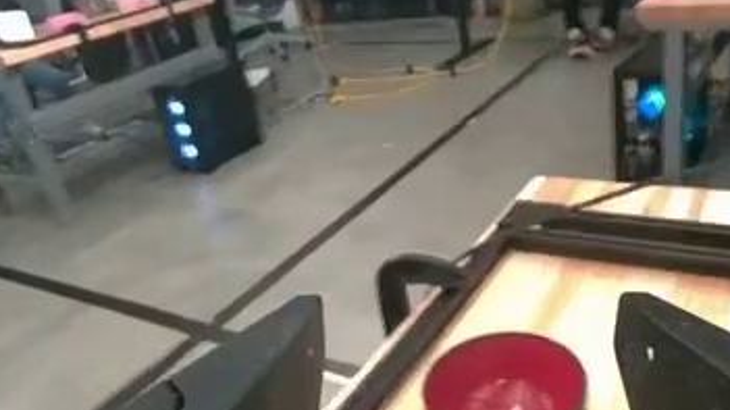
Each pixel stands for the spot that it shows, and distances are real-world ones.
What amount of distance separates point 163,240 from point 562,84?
2.527 meters

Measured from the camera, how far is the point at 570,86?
4.040 meters

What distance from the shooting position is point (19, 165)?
12.011 ft

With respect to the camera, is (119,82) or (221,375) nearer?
(221,375)

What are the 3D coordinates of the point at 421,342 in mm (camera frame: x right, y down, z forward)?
(52, 125, 610)

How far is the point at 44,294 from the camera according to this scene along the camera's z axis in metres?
2.873

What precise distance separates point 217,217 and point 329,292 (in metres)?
1.034

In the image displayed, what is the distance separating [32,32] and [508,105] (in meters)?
2.544

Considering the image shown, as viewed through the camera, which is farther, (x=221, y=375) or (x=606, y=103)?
(x=606, y=103)

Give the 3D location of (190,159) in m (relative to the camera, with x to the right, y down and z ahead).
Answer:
(-0.964, -0.256, 3.852)

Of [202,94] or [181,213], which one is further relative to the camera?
[202,94]

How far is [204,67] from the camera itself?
400.5 cm

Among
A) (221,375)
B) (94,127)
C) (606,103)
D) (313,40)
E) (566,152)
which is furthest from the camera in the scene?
(313,40)

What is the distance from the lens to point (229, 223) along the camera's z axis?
3160mm

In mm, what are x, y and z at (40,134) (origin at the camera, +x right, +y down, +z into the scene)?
(-1559, -342, 3383)

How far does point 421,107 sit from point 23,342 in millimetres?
2546

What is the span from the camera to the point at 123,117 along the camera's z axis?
163.85 inches

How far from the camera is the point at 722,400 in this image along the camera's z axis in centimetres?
7.4

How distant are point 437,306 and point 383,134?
10.740 feet

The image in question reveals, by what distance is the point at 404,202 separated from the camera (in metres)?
3.003

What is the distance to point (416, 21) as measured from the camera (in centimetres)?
530.3

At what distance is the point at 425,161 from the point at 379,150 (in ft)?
1.141

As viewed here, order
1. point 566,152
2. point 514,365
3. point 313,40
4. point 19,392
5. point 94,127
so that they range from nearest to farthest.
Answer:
point 514,365 < point 19,392 < point 566,152 < point 94,127 < point 313,40
